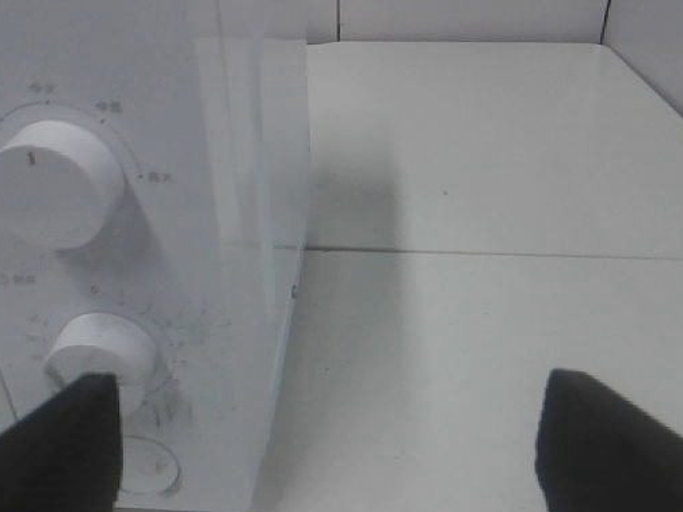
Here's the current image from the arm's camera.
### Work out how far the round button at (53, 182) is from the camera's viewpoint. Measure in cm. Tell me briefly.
About 19.7 centimeters from the camera.

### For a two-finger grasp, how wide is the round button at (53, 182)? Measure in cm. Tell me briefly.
3.9 centimeters or so.

